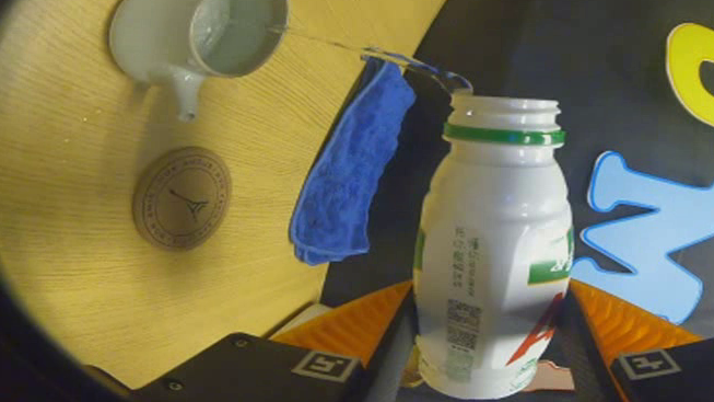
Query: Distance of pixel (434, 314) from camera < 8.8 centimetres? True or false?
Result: False
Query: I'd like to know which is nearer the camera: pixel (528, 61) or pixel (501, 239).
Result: Pixel (501, 239) is closer.
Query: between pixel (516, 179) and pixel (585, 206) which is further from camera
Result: Pixel (585, 206) is further.
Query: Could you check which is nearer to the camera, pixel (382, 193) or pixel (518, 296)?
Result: Pixel (518, 296) is nearer the lens.
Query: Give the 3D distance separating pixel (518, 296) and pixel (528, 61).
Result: Roughly 56.1 centimetres.
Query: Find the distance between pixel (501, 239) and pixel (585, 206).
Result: ~45.0 centimetres
